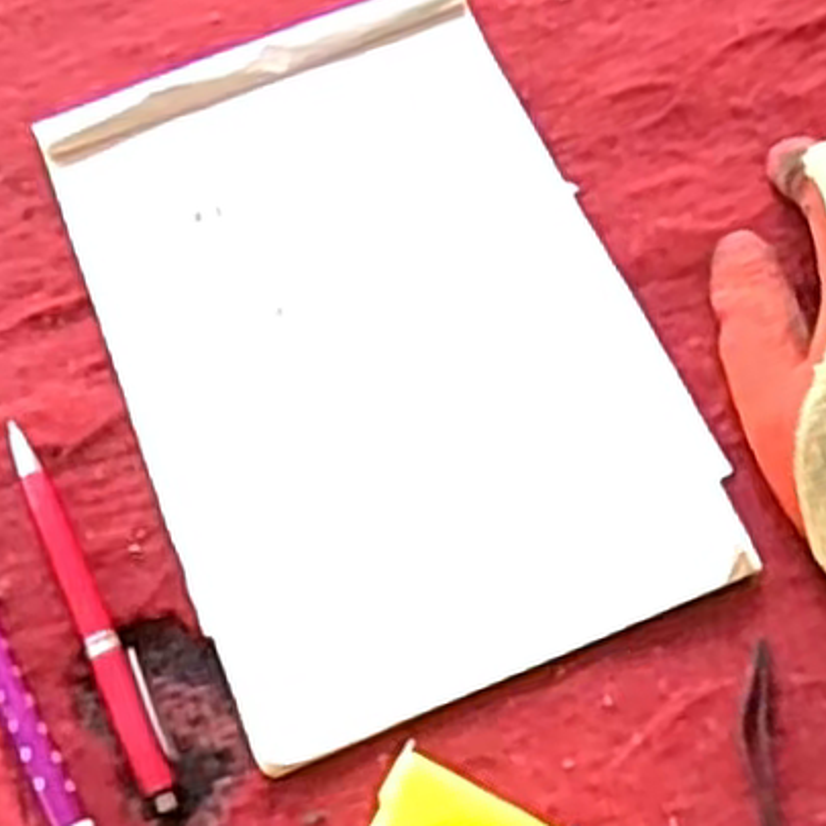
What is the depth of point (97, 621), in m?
0.46
